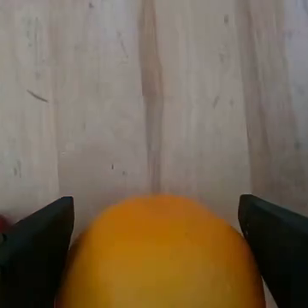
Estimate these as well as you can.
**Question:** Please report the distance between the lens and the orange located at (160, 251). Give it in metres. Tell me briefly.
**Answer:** The orange located at (160, 251) appears at a camera distance of 0.078 metres.

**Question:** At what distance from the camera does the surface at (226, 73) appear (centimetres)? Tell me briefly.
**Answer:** Along the camera's viewing axis, the surface at (226, 73) is 13.1 centimetres out.

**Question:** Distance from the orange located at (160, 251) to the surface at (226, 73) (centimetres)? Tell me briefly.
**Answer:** Between the surface at (226, 73) and the orange located at (160, 251), the distance is 8.9 centimetres.

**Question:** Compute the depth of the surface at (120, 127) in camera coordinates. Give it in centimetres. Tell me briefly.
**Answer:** From the lens, the surface at (120, 127) is about 13.4 centimetres away.

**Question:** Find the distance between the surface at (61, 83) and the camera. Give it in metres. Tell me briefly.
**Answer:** The surface at (61, 83) appears at a camera distance of 0.136 metres.

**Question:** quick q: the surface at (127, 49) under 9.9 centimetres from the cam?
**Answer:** no

